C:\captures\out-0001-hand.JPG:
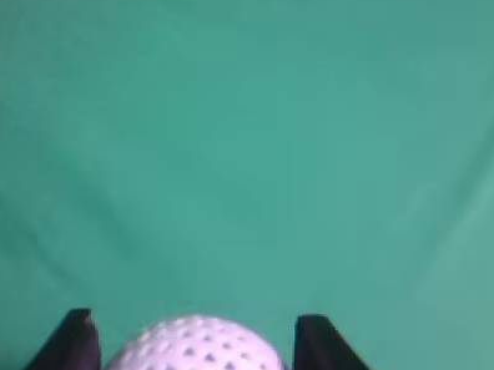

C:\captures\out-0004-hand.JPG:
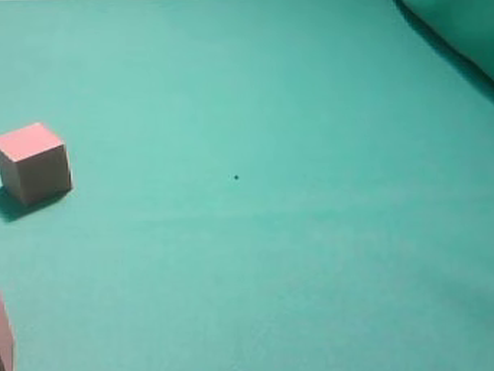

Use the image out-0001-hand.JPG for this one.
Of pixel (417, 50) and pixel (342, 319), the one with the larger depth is pixel (417, 50).
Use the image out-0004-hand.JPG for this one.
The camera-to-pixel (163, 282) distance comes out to 34 cm.
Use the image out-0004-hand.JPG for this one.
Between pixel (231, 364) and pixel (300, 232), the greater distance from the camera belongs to pixel (300, 232).
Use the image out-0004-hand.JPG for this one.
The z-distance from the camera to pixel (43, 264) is 35 cm.
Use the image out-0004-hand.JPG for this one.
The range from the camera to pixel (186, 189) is 40 cm.
